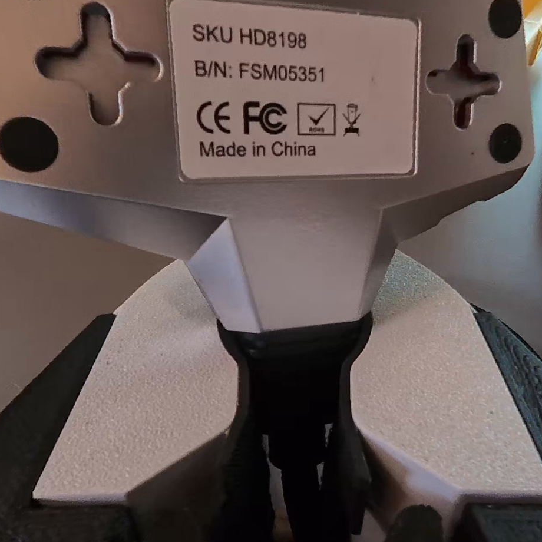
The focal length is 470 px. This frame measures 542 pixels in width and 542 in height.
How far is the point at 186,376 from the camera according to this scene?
0.081 metres

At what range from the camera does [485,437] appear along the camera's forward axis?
6.8 centimetres

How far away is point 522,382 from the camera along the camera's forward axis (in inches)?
3.00

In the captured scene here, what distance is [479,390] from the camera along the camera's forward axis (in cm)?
7.5

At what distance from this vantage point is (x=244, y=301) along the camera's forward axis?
82mm

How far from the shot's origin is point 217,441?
0.229 feet

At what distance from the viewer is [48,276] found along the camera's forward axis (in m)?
0.251

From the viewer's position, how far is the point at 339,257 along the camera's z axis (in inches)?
3.27

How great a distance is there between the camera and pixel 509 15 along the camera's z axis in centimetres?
8.4
